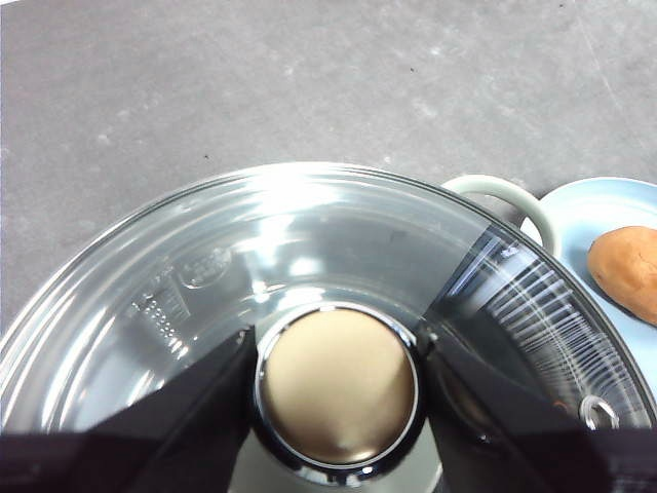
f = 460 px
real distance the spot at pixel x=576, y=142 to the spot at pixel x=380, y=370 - 15.0 inches
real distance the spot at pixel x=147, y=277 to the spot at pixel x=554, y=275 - 6.4 inches
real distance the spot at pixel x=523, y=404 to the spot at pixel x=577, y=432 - 0.9 inches
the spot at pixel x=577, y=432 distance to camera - 2.6 inches
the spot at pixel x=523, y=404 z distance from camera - 3.4 inches
